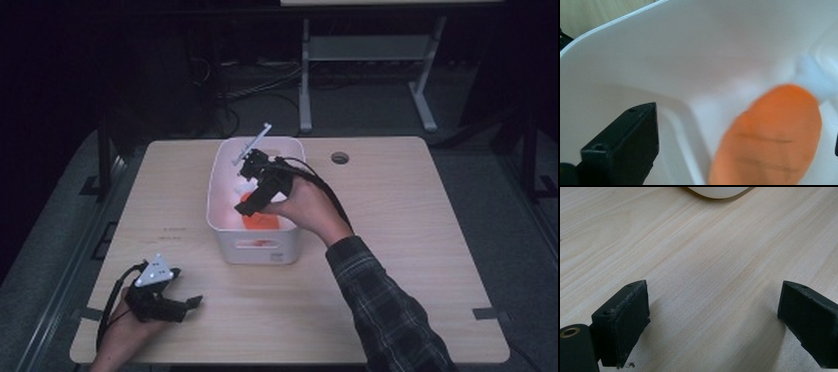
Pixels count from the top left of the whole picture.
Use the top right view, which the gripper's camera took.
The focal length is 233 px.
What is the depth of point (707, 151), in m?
0.240
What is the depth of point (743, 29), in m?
0.182
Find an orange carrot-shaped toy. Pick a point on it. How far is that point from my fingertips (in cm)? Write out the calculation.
Where the fingertips would meet: pixel (742, 111), depth ≈ 11.2 cm
Orange carrot-shaped toy: pixel (768, 149), depth ≈ 19.6 cm
Forward = object depth - fingertip depth = 19.6 - 11.2 = 8.4 cm
Right of the fingertips ≈ 2.9 cm
Down from the fingertips ≈ 3.7 cm
Total distance = √(forward² + right² + down²) = √(8.4² + 2.9² + 3.7²) = 9.6 cm
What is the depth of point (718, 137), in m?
0.245
